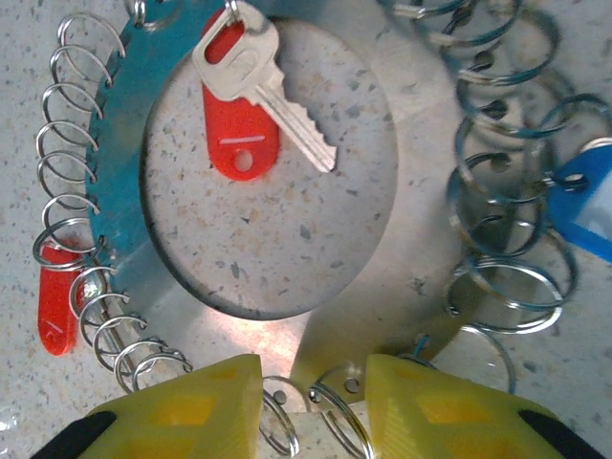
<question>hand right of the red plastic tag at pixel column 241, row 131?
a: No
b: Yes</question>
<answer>b</answer>
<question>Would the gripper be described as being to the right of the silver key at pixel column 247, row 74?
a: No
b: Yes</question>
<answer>b</answer>
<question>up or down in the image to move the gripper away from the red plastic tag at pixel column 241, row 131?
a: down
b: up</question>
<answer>a</answer>
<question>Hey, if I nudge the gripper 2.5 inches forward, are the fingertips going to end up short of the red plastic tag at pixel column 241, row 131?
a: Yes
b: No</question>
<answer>b</answer>
